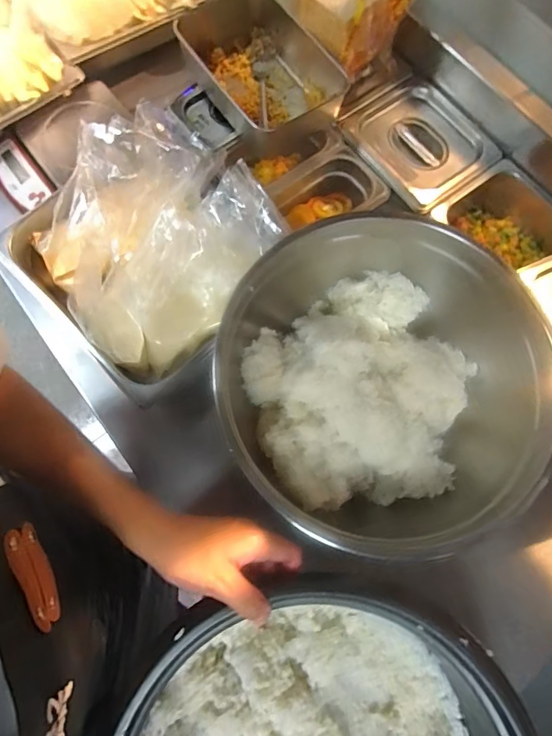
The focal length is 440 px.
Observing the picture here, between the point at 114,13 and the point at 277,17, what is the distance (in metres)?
0.274

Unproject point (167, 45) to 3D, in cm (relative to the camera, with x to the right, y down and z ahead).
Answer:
(-18.0, -53.3, 71.0)

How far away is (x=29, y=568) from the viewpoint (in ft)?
0.957

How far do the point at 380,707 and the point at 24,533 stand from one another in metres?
0.444

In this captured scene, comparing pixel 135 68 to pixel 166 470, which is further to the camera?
pixel 135 68

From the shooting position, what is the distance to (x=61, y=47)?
0.656m

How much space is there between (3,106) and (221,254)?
1.322ft

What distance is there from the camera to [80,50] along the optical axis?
66.5cm

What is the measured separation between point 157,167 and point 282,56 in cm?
24.7

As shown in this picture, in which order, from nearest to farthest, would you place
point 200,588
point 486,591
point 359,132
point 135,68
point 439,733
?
point 200,588
point 439,733
point 486,591
point 359,132
point 135,68

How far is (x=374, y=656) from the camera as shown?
514 millimetres

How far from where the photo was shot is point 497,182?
0.647m

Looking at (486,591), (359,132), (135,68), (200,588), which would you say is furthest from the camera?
(135,68)

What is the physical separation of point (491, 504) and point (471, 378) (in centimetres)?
18.9

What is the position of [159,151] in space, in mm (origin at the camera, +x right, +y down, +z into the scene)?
(-154, -286, 570)

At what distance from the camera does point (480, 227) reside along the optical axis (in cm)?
63.9

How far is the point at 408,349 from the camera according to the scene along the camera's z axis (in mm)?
547

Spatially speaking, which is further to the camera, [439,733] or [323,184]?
[323,184]

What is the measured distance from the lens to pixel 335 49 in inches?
21.41

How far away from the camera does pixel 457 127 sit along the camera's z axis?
2.037 ft

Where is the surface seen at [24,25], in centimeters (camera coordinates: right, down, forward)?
(-38.1, -52.0, 64.3)

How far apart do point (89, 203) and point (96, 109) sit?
9.32 inches
